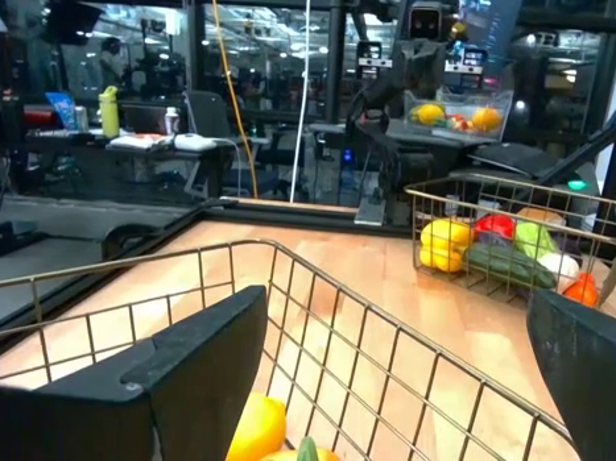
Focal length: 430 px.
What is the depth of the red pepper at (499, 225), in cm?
63.3
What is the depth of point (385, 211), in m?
0.854
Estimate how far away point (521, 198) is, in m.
0.796
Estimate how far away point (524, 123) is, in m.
3.560
